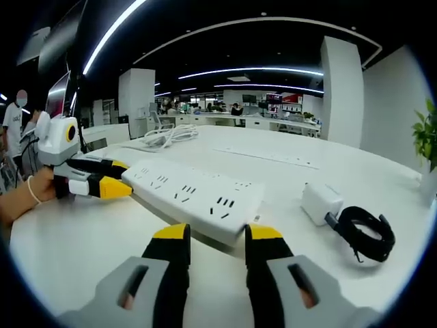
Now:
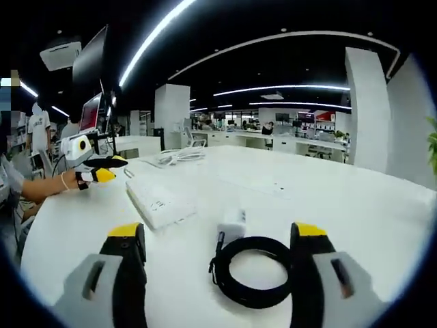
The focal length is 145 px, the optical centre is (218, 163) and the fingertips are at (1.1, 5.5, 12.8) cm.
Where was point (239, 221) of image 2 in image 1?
[339, 197]
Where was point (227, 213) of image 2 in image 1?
[321, 192]
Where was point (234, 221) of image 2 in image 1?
[337, 199]
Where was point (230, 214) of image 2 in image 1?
[326, 193]
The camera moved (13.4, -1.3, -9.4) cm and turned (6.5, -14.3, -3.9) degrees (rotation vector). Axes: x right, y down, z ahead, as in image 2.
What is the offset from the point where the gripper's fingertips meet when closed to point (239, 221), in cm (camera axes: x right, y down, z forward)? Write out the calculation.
In image 1: (339, 197)
Lens distortion: too large to triangulate
Depth ≈ 17.2 cm
Right of the camera ≈ 2.7 cm
Down from the camera ≈ 7.3 cm
From the fingertips = (right, down, depth) − fingertips = (2.7, 7.3, 17.2) − (1.1, 5.5, 12.8) = (1.6, 1.8, 4.4) cm
Would the fingertips close on that exact spot? no
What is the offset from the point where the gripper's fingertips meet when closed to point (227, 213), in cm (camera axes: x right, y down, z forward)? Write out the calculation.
In image 1: (321, 192)
Lens distortion: too large to triangulate
Depth ≈ 19.1 cm
Right of the camera ≈ 1.3 cm
Down from the camera ≈ 6.9 cm
From the fingertips = (right, down, depth) − fingertips = (1.3, 6.9, 19.1) − (1.1, 5.5, 12.8) = (0.2, 1.4, 6.3) cm
Would the fingertips close on that exact spot? no
